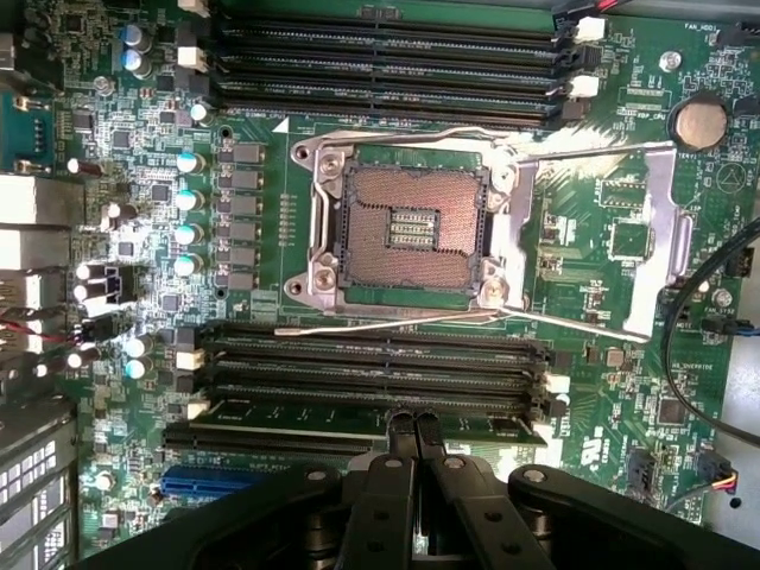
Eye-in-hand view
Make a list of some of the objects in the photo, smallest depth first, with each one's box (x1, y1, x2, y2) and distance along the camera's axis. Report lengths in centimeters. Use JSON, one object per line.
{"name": "black memory slot", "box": [217, 10, 574, 51], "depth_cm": 18.1}
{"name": "black memory slot", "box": [217, 45, 572, 78], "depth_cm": 18.4}
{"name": "black memory slot", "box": [227, 70, 564, 103], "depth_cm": 18.4}
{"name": "black memory slot", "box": [220, 86, 562, 128], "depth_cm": 18.5}
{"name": "black memory slot", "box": [218, 81, 559, 118], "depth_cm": 18.6}
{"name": "metal CPU socket", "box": [337, 163, 488, 292], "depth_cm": 19.3}
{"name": "green motherboard", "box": [39, 0, 760, 553], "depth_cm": 19.3}
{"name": "black memory slot", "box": [210, 322, 551, 362], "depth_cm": 19.4}
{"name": "black memory slot", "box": [163, 422, 373, 458], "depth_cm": 19.6}
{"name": "black memory slot", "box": [214, 361, 538, 397], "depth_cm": 19.7}
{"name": "blue expansion slot", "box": [160, 466, 270, 499], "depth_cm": 19.9}
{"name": "black cable", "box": [664, 483, 714, 513], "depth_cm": 19.9}
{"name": "black memory slot", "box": [211, 385, 531, 416], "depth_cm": 20.0}

